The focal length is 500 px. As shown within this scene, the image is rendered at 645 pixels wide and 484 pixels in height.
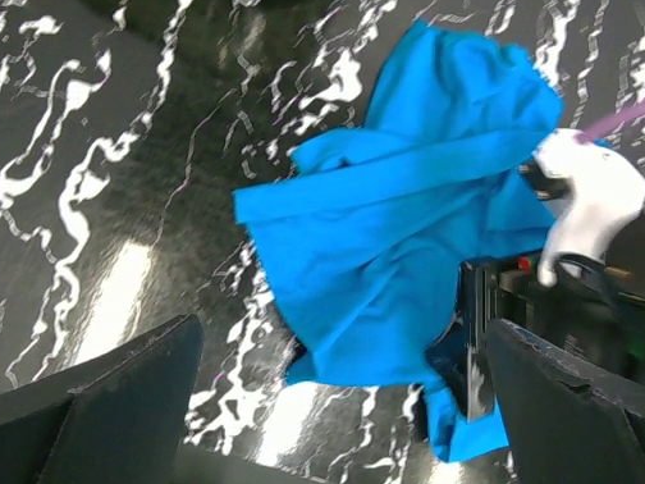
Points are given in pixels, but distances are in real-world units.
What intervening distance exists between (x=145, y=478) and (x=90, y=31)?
0.332 meters

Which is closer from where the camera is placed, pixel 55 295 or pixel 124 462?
pixel 124 462

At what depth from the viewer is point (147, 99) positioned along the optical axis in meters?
0.356

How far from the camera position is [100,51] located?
352 mm

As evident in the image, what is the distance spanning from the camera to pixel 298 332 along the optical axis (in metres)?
0.351

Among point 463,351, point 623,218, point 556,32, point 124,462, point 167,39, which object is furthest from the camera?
point 556,32

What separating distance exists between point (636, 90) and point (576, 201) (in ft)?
1.012

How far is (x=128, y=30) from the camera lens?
0.356 meters

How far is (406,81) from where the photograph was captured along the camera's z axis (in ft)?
1.253

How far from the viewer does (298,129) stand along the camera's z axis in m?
0.378

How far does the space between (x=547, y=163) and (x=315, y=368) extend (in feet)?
0.662

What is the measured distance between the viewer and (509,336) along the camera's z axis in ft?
0.424

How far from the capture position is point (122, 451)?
0.099 meters

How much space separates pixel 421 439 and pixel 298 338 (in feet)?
0.423

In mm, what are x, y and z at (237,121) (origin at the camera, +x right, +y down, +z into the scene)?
(-61, -87, 368)

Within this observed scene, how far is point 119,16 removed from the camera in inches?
14.01

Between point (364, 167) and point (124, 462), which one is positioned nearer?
point (124, 462)

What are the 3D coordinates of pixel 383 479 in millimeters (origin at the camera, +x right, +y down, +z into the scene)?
(47, 184, 374)

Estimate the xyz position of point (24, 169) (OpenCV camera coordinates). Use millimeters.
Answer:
(-194, -47, 336)

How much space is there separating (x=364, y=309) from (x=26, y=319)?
0.733 ft

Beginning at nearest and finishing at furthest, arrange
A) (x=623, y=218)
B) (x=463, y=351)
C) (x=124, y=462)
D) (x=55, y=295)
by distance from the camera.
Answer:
(x=124, y=462) → (x=623, y=218) → (x=463, y=351) → (x=55, y=295)

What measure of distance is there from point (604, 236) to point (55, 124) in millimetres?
334

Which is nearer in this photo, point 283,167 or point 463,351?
point 463,351
